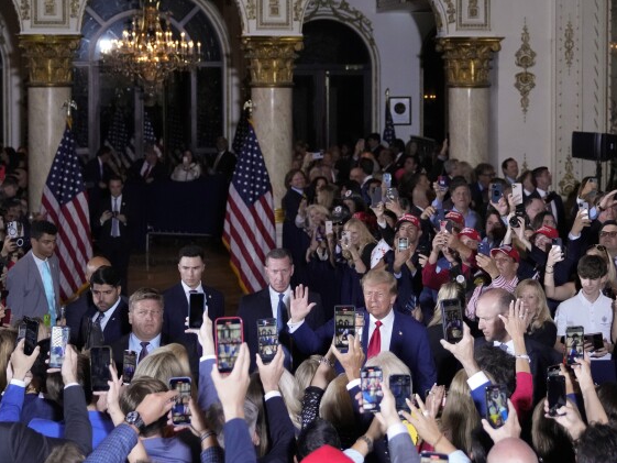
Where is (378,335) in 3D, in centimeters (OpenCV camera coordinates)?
(45, 67, 864)

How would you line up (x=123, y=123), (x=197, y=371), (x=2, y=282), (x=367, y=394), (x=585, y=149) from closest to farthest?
(x=367, y=394) → (x=197, y=371) → (x=2, y=282) → (x=585, y=149) → (x=123, y=123)

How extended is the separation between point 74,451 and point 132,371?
4.24 feet

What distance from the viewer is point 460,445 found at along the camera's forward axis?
6.24 metres

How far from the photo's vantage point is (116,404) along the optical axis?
581 cm

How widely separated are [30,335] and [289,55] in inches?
534

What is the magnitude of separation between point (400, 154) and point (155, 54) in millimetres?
4555

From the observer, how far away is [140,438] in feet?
19.3

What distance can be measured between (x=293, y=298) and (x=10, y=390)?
2345mm

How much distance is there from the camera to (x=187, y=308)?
9587mm

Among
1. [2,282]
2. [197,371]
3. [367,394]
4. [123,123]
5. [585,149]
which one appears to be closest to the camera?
[367,394]

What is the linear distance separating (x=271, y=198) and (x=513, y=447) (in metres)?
10.9

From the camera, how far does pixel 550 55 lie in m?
20.4

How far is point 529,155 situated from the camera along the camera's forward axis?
2067 centimetres

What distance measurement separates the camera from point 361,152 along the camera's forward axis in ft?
72.4

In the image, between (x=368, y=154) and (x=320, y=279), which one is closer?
(x=320, y=279)

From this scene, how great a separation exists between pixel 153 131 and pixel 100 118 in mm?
1162

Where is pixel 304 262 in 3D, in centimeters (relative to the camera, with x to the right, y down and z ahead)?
(-5, 35, 1550)

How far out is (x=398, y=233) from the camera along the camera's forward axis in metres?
11.4

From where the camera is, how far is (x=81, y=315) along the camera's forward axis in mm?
9742

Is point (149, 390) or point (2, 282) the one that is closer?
point (149, 390)

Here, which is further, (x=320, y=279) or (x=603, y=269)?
(x=320, y=279)

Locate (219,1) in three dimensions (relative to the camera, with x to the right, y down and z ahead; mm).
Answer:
(-1704, -4397, 25805)
